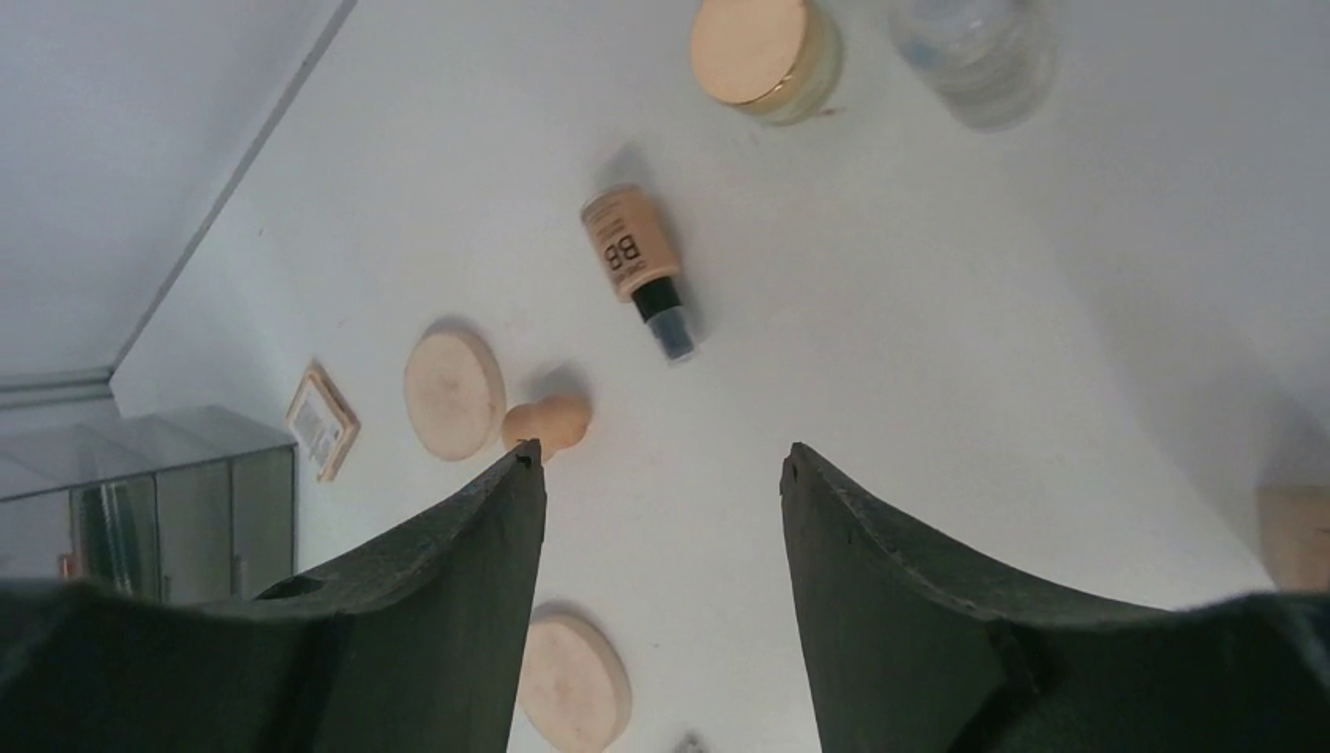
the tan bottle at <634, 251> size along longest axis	94 mm
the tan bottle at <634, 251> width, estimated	36 mm
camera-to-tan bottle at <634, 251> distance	341 mm
